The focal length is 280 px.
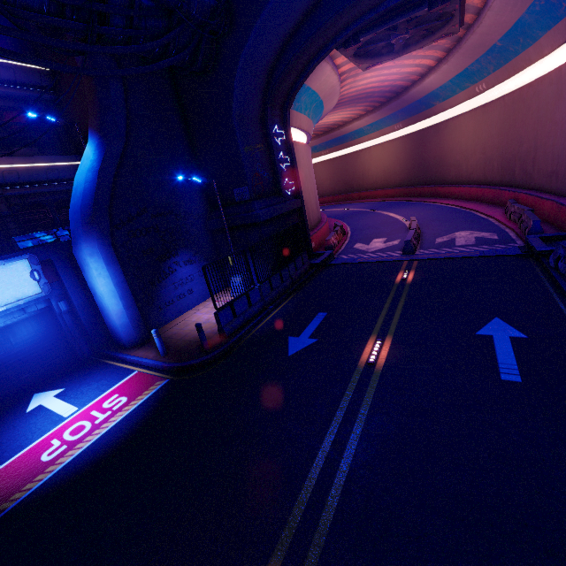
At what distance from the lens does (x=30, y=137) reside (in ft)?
50.6

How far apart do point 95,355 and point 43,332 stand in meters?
2.08

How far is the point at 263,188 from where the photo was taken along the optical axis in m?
14.9

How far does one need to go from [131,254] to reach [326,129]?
4175 cm

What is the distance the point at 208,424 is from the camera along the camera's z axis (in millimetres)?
6984

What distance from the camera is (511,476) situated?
4.52 m

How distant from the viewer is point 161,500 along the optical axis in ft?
17.7

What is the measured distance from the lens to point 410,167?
36.4 metres

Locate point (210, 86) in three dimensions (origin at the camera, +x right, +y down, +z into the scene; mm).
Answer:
(-3281, -8958, 12883)

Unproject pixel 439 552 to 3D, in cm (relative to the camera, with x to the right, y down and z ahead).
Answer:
(212, 366, 385)

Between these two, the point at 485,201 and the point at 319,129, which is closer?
the point at 485,201

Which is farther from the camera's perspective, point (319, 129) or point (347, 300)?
point (319, 129)

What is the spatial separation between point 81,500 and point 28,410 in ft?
18.0

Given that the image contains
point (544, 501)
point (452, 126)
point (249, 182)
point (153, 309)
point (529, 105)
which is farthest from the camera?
point (452, 126)

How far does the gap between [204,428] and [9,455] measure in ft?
17.7

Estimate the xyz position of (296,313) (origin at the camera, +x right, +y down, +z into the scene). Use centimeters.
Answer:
(57, 127, 1180)

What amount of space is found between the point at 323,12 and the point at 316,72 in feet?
15.1

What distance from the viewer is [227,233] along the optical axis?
46.1 feet

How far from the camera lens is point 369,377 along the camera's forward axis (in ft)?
24.0

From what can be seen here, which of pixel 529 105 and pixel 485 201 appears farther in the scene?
pixel 485 201

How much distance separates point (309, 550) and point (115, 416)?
253 inches

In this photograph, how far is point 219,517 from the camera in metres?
4.87

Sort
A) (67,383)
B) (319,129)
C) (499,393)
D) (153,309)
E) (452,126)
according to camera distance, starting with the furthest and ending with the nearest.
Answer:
(319,129), (452,126), (153,309), (67,383), (499,393)
